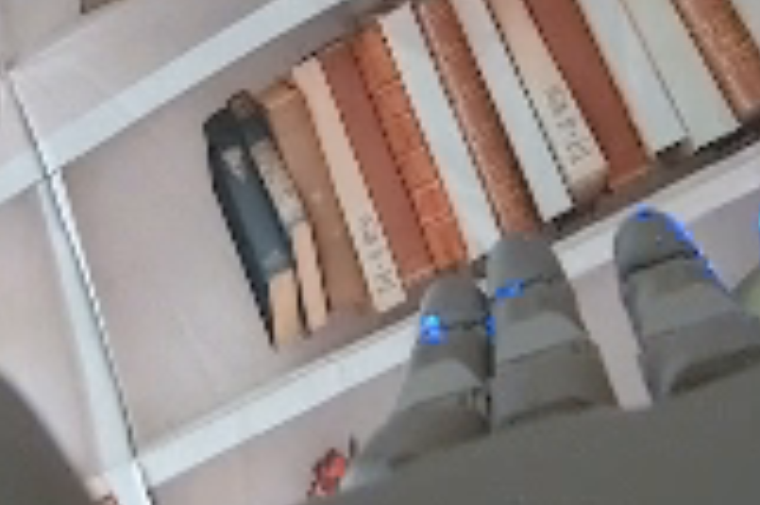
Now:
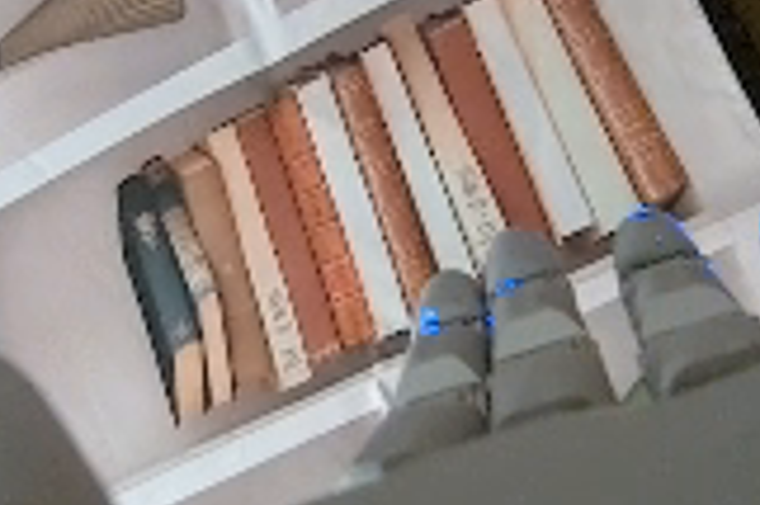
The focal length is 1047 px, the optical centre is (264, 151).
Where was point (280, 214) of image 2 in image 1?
[368, 142]
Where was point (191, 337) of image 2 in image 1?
[284, 265]
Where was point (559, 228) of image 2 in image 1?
[651, 144]
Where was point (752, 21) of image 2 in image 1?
out of view
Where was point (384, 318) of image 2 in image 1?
[475, 239]
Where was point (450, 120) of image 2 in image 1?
[535, 40]
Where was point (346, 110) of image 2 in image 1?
[431, 37]
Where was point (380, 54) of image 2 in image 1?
out of view
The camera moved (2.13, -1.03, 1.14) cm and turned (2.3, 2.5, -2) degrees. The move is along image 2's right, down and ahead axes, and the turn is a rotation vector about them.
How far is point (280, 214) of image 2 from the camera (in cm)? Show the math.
Same point in image 1: (368, 142)
Lens distortion: small
With the camera's turn undone = (368, 142) rotated by (-2.3, -2.5, 2) degrees = (322, 187)
Shift in x = 322 - 280 = 42 px
Pixels from centre = 322 - 264 = 58 px
Depth = (focal length · move right - pixels from centre · move ahead) / shift = (1047 · 2.13 - 58 · 1.14) / 42 = (2230.11 - 66.12) / 42 = 2163.99 / 42 = 51.5 cm
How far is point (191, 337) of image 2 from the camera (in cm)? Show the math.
Same point in image 1: (284, 265)
Lens distortion: small, but non-square pixels can throw off triangulation
Depth ≈ 51.6 cm
